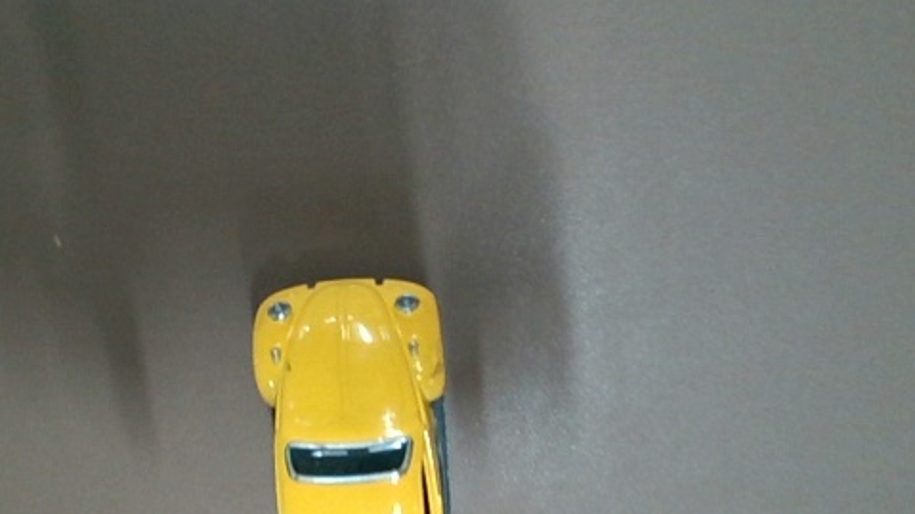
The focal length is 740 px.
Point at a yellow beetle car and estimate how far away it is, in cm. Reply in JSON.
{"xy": [348, 350], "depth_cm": 15.6}
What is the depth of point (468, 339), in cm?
18.9
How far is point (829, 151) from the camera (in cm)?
17.3
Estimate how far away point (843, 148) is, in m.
0.172
